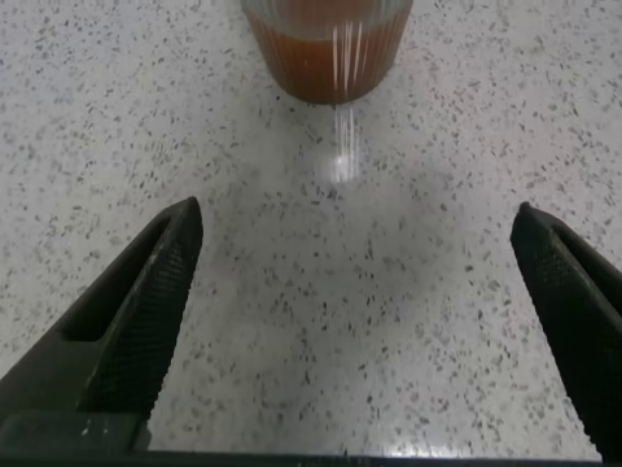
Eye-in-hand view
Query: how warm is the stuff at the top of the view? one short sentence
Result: Can't tell its temperature from a photo.
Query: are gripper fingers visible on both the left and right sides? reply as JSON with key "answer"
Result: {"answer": "yes"}
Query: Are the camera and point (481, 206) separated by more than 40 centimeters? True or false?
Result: False
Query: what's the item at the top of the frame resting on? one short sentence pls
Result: It's resting on a pale speckled surface.
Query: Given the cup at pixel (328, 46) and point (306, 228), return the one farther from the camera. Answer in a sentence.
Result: Point (306, 228) is further away.
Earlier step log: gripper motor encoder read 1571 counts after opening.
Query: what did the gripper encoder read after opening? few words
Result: 1571 counts
